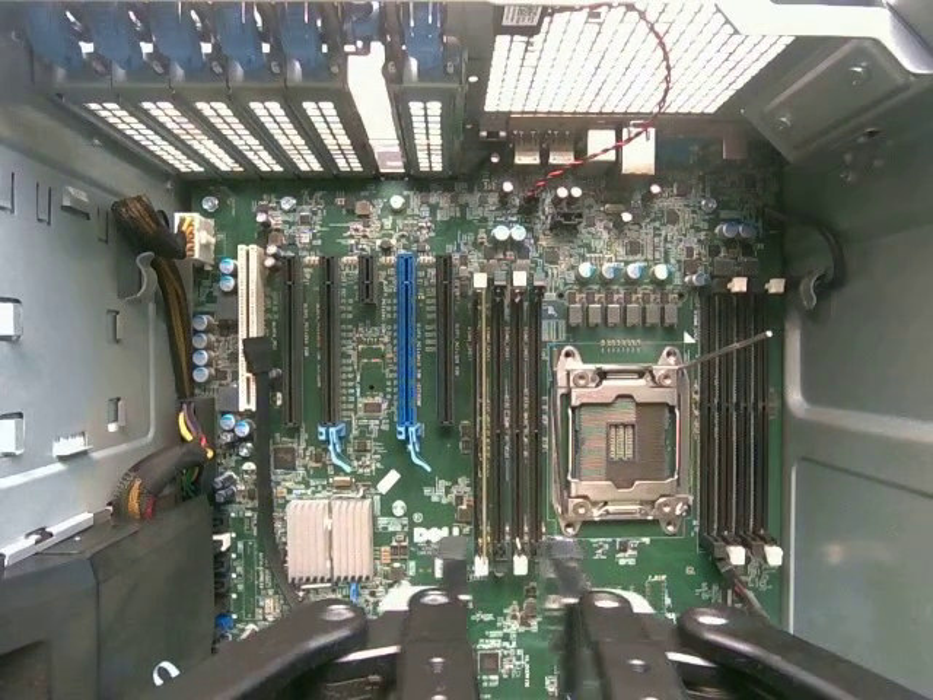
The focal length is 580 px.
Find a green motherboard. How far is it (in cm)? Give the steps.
Location: (604, 269)
Edge pixels: (271, 449), (778, 403)
Size in the image = sqrt((778 - 271)^2 + (449 - 403)^2) = 509 px
Physical size ≈ 28.1 cm
Depth = focal length * physical size / size in the image = 580 * 28.1 / 509 = 32.0 cm
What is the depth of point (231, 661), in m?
0.084
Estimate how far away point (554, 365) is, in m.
0.314
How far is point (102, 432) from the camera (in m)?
0.242
